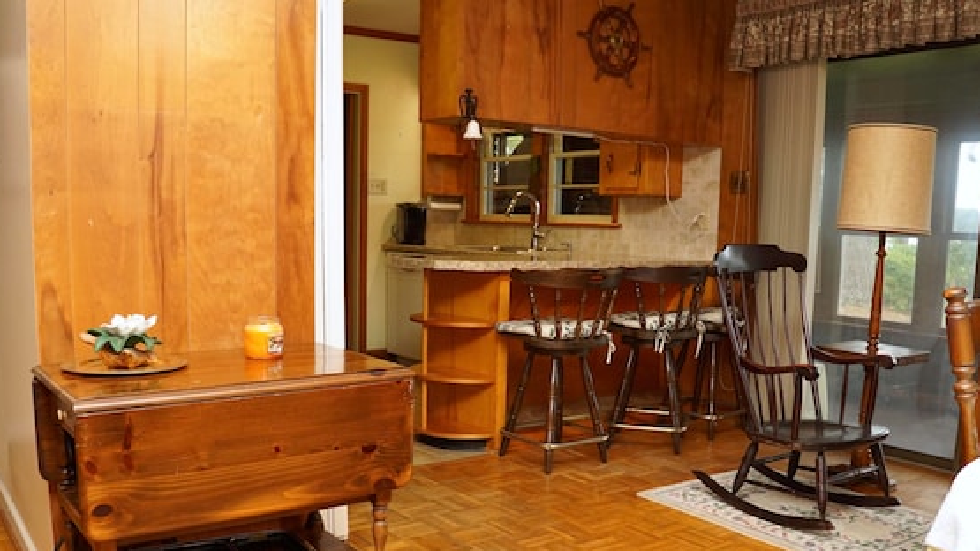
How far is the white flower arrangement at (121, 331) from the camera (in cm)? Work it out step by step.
Edge pixels: (82, 340), (156, 336)
Physical size ≈ 17.1 cm
Apparent size = sqrt((156 - 82)^2 + (340 - 336)^2) = 74 px
Focal length ≈ 950 px
Depth = focal length * physical size / apparent size = 950 * 17.1 / 74 = 219.5 cm
